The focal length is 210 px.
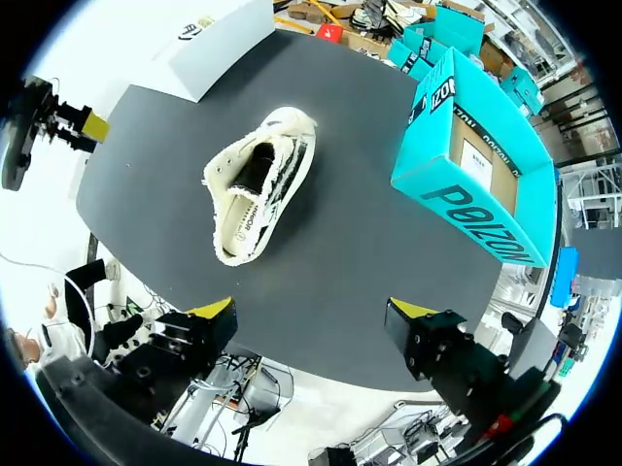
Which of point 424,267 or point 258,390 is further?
point 258,390

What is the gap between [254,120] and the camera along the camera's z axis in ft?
1.053

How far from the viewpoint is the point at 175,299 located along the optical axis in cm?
31.2

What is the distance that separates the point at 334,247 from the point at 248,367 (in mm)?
957

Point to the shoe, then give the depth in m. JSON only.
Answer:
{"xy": [258, 184], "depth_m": 0.257}

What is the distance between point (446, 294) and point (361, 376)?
0.242 meters

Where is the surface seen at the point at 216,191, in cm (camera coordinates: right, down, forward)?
(-12.6, -5.2, 24.3)

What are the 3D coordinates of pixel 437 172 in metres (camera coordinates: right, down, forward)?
(0.155, -0.073, 0.212)

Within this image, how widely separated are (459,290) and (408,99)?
0.425m

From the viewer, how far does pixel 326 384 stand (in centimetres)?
106.3

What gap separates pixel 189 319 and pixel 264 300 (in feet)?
0.887

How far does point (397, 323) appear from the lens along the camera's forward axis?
9.4cm

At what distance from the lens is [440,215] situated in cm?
33.1

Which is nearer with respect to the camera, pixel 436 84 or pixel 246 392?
pixel 436 84

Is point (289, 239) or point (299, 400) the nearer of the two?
point (289, 239)

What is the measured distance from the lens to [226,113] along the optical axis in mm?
318

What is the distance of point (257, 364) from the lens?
88.9 cm

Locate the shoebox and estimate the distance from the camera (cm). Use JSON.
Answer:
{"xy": [475, 164], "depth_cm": 34.3}

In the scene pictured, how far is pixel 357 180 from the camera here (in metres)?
0.330
